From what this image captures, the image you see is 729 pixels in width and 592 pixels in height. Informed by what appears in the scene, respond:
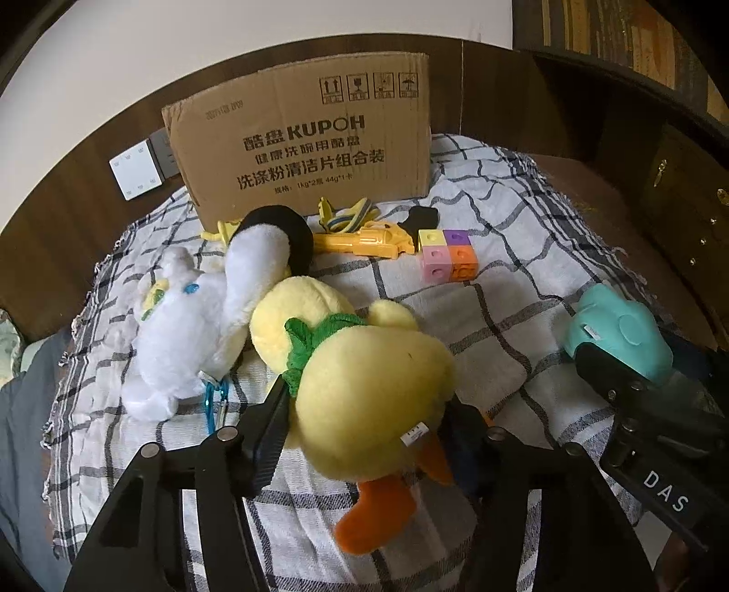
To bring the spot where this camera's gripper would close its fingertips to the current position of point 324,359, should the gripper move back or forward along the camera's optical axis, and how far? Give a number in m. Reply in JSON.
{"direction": "back", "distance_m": 0.032}

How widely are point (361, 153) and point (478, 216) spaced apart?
0.123 meters

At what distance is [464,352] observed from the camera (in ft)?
0.527

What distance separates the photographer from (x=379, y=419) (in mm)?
86

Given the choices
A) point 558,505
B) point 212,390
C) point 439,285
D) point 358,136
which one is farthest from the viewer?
point 358,136

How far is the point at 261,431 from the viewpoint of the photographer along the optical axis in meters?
0.079

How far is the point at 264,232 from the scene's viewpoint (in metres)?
0.136

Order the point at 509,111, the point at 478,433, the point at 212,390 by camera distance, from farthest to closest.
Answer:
the point at 509,111 > the point at 212,390 > the point at 478,433

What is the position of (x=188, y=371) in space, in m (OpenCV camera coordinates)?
(-0.087, 0.031, 0.120)

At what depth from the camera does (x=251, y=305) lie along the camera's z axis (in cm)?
13.1

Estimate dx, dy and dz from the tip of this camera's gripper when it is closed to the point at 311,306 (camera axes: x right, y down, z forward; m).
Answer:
(-0.023, -0.036, 0.000)

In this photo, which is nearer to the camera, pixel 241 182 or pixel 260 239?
pixel 260 239

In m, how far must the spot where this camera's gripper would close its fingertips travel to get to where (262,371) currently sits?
0.069

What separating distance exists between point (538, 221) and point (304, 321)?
21.9cm

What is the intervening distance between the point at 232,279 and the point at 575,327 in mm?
180

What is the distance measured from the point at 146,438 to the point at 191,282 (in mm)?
114

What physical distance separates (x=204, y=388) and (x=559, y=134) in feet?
2.278

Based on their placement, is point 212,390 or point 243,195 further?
point 243,195

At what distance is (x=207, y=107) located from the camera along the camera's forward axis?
0.159 metres

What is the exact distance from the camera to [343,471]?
86mm

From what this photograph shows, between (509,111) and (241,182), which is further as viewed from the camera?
(509,111)

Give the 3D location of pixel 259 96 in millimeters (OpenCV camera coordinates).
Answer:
(-81, -169, 166)

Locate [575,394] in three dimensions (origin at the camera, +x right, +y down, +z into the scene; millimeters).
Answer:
(132, 53, 129)

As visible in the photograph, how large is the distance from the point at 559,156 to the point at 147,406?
75.3cm

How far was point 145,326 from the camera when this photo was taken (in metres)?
0.121

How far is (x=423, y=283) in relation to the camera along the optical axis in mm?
201

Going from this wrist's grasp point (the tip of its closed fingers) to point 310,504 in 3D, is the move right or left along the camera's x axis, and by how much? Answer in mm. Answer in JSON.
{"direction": "left", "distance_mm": 25}
